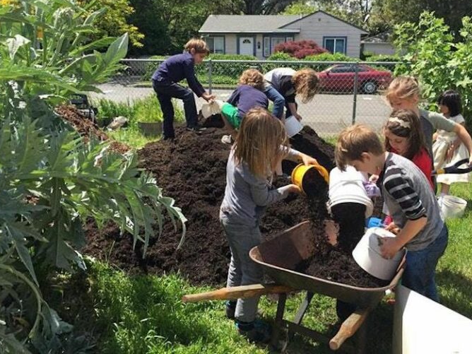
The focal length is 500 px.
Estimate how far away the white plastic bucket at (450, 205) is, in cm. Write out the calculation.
Edge pixels: (438, 203), (467, 203)
Actual size ≈ 27.6 cm
Size in the image = 467 − 438 = 29 px
Distance from the camera = focal length × actual size / size in the image = 500 × 27.6 / 29 = 475.9 cm
